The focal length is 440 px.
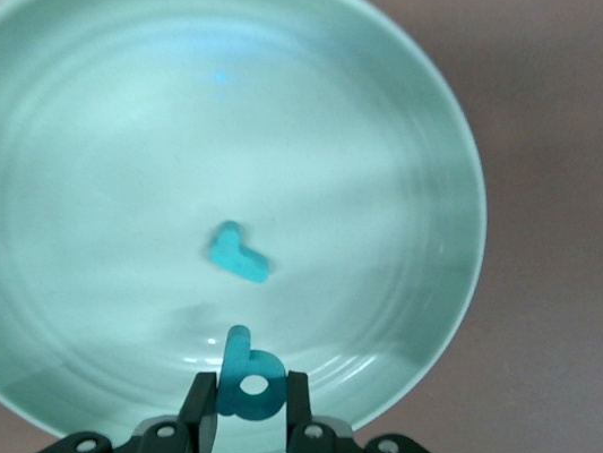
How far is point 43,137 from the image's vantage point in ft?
0.479

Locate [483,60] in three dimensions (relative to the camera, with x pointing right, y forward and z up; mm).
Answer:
(64, 158, 58)

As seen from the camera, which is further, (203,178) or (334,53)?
(203,178)

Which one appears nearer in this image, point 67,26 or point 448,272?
point 67,26

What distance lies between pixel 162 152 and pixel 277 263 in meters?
0.062

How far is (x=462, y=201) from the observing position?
0.512ft

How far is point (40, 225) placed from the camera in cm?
16.0

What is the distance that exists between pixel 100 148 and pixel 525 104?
0.155m

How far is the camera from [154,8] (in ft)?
0.420

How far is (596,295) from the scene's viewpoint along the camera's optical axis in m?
0.206

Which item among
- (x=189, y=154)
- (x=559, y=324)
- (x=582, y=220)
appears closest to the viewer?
(x=189, y=154)

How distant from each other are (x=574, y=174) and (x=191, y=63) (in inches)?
6.03

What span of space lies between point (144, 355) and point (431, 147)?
0.146 m

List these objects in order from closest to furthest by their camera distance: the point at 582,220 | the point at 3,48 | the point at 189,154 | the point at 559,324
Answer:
the point at 3,48, the point at 189,154, the point at 582,220, the point at 559,324

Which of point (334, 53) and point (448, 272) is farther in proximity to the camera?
point (448, 272)

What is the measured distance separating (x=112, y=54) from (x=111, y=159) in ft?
0.116

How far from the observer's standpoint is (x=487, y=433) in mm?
239

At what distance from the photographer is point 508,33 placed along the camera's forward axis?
0.508 feet

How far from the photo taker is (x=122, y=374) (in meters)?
0.190

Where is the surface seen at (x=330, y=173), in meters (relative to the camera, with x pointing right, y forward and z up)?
(0.011, 0.165, 0.020)

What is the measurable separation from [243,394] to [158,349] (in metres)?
0.060

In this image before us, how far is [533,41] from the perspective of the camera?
0.515ft

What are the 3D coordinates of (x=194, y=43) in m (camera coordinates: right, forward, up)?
(-0.034, 0.139, 0.058)
